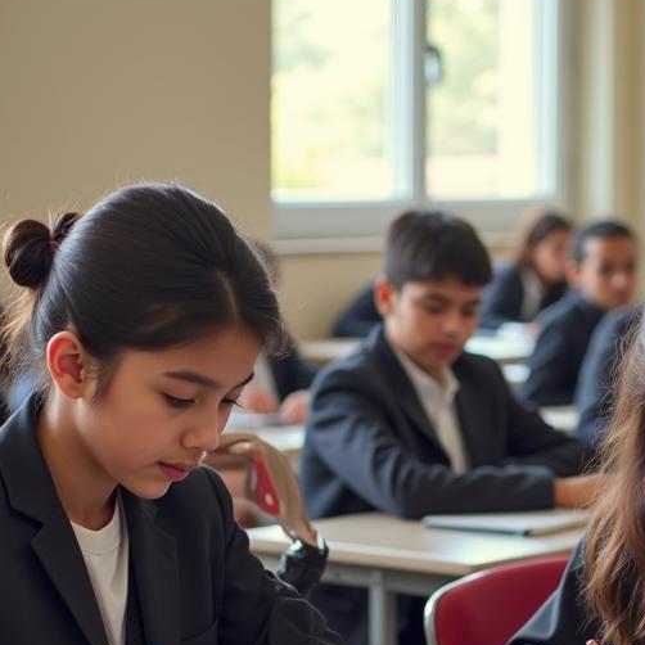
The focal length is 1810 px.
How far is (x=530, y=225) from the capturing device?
303 inches

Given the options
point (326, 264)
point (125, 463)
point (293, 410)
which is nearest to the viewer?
point (125, 463)

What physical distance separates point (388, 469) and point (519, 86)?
5144 millimetres

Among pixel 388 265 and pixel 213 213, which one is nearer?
pixel 213 213

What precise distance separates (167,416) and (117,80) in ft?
15.7

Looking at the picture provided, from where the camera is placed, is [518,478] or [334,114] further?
[334,114]

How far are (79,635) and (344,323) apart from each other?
216 inches

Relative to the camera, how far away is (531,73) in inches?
335

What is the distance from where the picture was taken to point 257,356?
1.85 m

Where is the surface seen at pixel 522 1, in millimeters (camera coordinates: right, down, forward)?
(917, -1464, 8396)

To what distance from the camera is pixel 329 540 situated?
332cm

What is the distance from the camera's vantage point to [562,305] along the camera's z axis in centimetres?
584

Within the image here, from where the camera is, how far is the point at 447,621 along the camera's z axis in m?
2.23

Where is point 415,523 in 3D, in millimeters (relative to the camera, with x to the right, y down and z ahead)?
(181, 392, 3519)

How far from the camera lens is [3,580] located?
1697mm

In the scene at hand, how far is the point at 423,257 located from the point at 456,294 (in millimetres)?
106

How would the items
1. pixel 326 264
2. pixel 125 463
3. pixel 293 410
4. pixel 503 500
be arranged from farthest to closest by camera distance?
1. pixel 326 264
2. pixel 293 410
3. pixel 503 500
4. pixel 125 463

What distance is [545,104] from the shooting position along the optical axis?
8530mm

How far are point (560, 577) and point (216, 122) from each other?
4546 millimetres

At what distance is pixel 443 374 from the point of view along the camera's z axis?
3.93m

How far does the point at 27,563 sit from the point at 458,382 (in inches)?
92.1

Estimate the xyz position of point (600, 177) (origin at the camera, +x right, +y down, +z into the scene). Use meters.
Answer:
(1.31, -0.68, 8.56)

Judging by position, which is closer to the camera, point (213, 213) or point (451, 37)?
point (213, 213)
